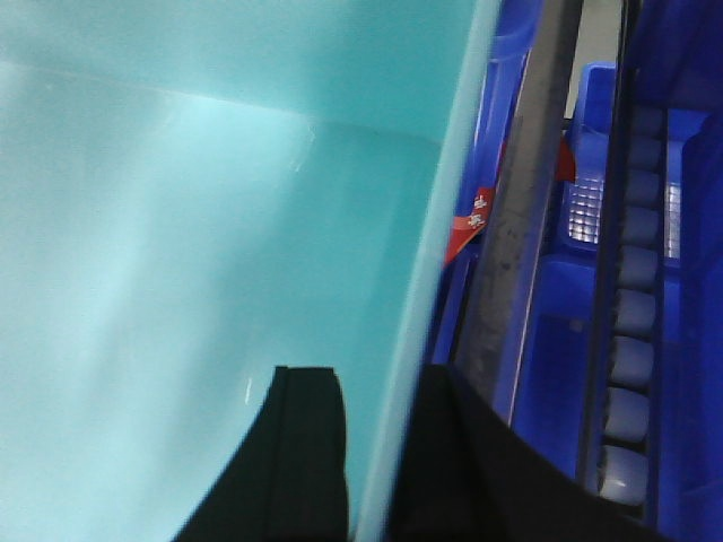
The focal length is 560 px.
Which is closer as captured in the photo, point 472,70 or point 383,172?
point 472,70

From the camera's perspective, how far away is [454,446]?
3.51 inches

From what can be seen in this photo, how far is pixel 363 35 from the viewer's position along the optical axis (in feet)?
0.601

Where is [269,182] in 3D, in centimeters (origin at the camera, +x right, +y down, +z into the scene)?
(-3.7, -2.8, 22.4)

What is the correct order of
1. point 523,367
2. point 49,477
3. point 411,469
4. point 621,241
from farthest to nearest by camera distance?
1. point 621,241
2. point 523,367
3. point 49,477
4. point 411,469

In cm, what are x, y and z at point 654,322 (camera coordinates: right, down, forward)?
(19.5, 4.7, 37.5)

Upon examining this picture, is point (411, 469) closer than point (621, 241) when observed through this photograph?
Yes

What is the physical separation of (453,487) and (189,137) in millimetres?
188

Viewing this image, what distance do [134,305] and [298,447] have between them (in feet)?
0.519

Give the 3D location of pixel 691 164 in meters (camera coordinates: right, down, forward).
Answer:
(0.254, -0.068, 0.433)

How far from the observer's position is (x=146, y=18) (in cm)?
20.8

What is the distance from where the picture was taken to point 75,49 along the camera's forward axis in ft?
0.760

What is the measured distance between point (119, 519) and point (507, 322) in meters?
0.219

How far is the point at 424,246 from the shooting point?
0.112 metres

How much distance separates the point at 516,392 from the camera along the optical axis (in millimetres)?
311

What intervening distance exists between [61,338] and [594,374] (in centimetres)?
30.4

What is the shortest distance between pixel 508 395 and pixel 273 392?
23.4 cm

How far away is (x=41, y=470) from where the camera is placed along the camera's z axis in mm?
209

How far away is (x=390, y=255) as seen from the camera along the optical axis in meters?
0.221

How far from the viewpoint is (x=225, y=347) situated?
0.224 meters

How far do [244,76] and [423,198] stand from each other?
87mm

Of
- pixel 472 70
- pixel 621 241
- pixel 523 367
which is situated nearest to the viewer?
pixel 472 70

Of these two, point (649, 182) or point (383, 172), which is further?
point (649, 182)
